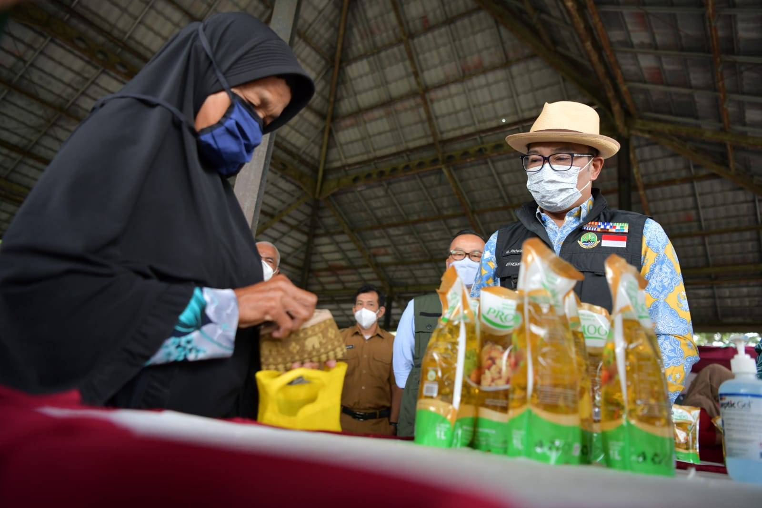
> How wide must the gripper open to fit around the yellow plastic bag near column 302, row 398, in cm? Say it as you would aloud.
Twelve centimetres.
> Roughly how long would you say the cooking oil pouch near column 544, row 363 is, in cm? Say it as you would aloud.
Twenty-seven centimetres.
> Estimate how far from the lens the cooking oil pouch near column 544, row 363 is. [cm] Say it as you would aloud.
Seventy-seven centimetres.
